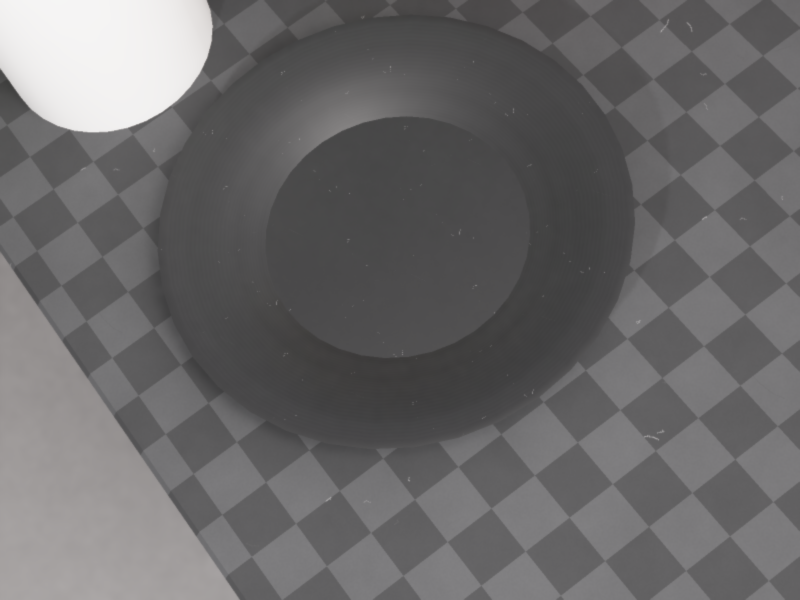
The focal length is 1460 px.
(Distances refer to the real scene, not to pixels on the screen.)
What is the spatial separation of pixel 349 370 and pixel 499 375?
0.057 m

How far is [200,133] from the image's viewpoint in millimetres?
584

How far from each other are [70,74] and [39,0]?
49mm

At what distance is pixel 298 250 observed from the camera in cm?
57.2

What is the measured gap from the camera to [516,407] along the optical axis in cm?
52.2

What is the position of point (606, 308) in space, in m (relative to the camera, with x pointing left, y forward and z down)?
(-0.075, 0.532, 0.003)

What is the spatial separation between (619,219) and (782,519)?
12.4 centimetres

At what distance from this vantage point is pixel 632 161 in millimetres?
573

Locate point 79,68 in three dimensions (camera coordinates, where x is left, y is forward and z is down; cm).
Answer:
(12.4, 56.6, -9.0)

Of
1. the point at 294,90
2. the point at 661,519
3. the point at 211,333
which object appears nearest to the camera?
the point at 661,519

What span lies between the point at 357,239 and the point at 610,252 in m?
0.099

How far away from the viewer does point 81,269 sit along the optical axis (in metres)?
0.586

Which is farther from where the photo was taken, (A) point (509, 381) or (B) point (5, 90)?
(B) point (5, 90)

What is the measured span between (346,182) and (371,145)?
1.9cm

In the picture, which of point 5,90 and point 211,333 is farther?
point 5,90

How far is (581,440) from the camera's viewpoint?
0.532 meters

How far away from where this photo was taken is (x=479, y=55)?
584 millimetres

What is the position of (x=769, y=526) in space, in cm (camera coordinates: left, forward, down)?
(-12.9, 51.1, 7.9)

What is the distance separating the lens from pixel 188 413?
0.556 meters

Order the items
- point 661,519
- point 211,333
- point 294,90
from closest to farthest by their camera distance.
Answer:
point 661,519 < point 211,333 < point 294,90

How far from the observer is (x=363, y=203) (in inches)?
22.70

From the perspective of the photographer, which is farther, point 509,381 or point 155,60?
point 155,60
